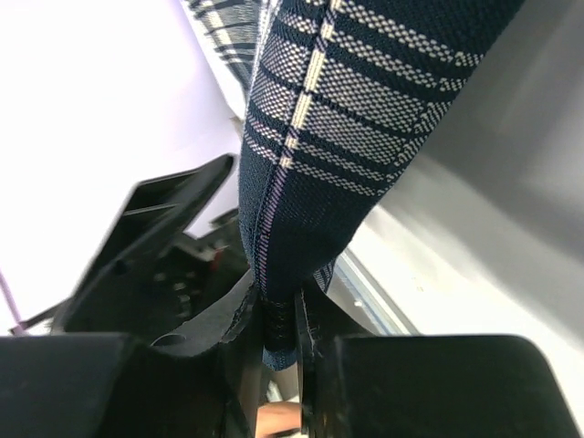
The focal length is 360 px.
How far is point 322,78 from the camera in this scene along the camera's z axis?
0.238 ft

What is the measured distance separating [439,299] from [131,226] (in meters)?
0.192

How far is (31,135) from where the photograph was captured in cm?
63.3

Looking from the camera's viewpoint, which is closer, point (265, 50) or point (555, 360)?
point (265, 50)

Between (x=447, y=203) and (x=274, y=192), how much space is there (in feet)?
0.313

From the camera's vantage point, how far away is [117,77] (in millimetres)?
634

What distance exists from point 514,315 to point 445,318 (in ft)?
0.261

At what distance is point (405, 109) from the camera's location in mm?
73

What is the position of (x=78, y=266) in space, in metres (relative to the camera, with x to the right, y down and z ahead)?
(-0.492, 0.103, 0.815)

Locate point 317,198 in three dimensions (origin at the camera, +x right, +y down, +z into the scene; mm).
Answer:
(6, -6, 88)

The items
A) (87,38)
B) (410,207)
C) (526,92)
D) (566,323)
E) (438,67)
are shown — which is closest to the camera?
(438,67)

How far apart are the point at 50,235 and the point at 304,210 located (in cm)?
83.4

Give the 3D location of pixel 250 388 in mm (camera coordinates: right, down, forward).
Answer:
(-10, 39, 83)

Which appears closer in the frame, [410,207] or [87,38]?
[410,207]

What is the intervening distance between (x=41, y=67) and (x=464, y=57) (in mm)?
717

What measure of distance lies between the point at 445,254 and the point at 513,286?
0.139ft

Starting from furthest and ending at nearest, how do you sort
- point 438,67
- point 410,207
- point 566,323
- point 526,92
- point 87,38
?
point 87,38
point 410,207
point 566,323
point 526,92
point 438,67

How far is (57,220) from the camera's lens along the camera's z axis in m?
0.735

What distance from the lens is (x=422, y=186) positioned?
167mm

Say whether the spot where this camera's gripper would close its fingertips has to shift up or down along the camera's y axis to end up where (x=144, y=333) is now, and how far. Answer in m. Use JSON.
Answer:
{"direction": "down", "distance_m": 0.046}

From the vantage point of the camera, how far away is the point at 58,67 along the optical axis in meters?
0.592

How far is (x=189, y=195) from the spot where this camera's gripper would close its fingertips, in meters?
0.079

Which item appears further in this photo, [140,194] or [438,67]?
[140,194]

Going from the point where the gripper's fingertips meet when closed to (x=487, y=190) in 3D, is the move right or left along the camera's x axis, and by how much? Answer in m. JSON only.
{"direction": "right", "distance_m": 0.072}

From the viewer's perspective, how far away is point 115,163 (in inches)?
28.39

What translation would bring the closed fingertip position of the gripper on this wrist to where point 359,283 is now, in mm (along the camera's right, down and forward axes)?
(85, 56, 289)

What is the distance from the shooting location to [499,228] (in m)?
0.129
